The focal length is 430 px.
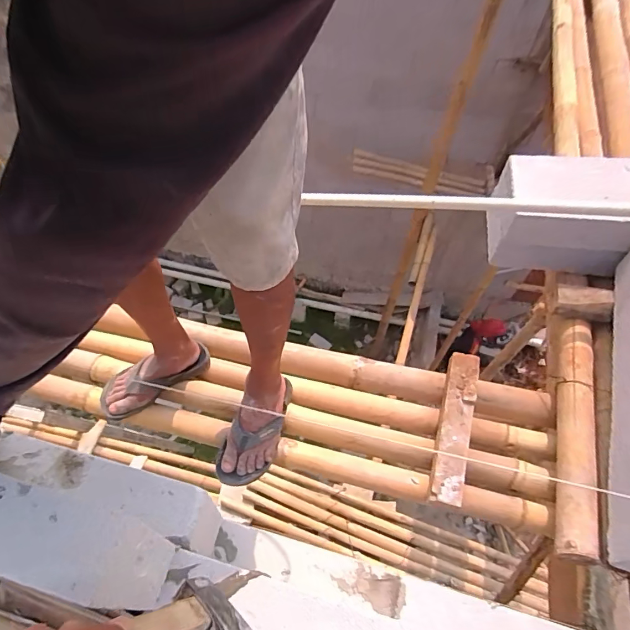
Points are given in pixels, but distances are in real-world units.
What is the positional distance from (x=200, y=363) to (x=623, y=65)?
5.088 ft

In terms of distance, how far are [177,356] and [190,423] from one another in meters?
0.14

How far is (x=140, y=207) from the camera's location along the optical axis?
7.55 inches

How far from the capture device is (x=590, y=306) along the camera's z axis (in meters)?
0.94

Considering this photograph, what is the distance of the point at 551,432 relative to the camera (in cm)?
85.9

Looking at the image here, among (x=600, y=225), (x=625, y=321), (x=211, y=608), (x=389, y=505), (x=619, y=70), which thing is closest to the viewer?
(x=211, y=608)

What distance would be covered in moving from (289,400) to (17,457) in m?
0.51

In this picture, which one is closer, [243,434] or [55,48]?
[55,48]

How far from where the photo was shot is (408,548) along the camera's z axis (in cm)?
196.6

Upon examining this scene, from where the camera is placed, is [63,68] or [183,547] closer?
[63,68]

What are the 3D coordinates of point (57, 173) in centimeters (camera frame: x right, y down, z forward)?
(-11.1, -5.9, 17.9)

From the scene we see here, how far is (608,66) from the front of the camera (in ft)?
5.22

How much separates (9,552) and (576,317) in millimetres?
1011

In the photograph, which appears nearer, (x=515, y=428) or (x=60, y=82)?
(x=60, y=82)

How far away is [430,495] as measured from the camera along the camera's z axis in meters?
0.76

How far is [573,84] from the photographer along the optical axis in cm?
154.4

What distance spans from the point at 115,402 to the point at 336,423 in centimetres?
47.0

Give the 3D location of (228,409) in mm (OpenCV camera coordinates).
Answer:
(-184, 204, 850)

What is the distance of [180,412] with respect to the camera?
83.9 centimetres

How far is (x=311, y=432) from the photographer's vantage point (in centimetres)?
86.4

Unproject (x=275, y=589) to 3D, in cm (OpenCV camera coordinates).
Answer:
(-4.7, 32.4, 45.3)

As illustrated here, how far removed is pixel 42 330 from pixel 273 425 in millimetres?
616

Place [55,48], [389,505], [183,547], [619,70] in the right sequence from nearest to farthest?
[55,48]
[183,547]
[619,70]
[389,505]
